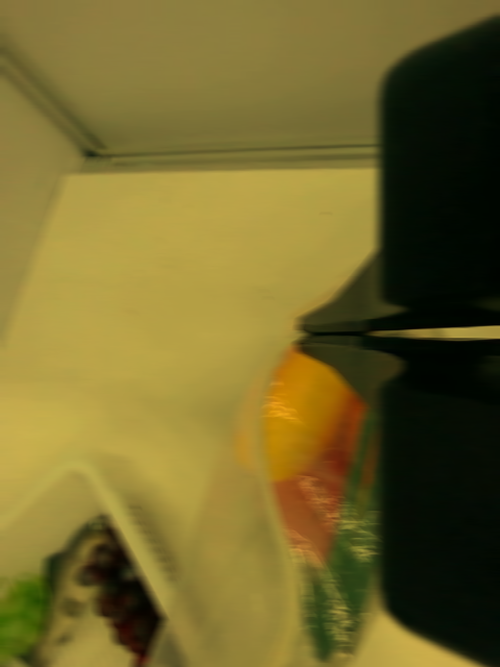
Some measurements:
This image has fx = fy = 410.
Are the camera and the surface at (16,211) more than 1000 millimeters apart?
No
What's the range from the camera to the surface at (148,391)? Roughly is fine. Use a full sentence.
From where the picture was taken, the surface at (148,391) is about 510 millimeters away.
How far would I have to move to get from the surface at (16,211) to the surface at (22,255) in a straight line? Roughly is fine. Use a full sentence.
Between the surface at (16,211) and the surface at (22,255), the distance is 67 millimeters.
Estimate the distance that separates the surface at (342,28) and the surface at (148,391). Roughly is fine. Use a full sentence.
The actual distance between the surface at (342,28) and the surface at (148,391) is close to 460 millimeters.
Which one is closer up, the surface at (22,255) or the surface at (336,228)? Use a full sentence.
Between the surface at (22,255) and the surface at (336,228), the one closer to the camera is the surface at (336,228).
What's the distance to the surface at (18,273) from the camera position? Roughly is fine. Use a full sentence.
In camera coordinates, the surface at (18,273) has a depth of 629 millimeters.
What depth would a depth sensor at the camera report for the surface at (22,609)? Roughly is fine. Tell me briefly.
The surface at (22,609) is at a depth of 424 millimeters.
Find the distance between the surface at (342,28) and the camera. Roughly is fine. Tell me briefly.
The surface at (342,28) sits 422 millimeters from the camera.
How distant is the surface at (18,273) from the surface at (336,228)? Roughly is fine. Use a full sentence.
Measured in 3D, the distance from the surface at (336,228) to the surface at (18,273) is 489 millimeters.
